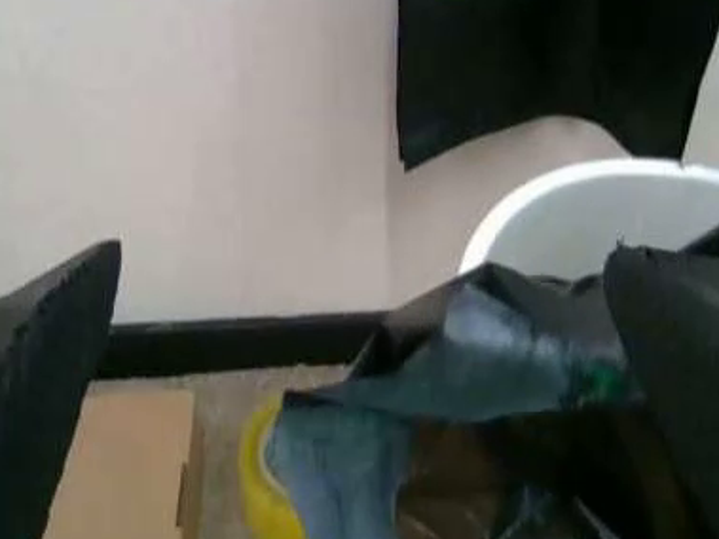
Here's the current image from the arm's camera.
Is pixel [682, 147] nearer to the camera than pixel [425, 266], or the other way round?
Pixel [682, 147].
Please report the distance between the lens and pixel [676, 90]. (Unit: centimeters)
50.6 centimeters.
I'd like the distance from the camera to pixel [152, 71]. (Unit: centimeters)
53.1 centimeters.
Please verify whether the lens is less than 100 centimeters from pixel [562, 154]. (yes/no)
Yes.
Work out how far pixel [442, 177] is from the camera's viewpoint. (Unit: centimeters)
61.6 centimeters.
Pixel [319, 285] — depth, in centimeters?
64.6 centimeters.
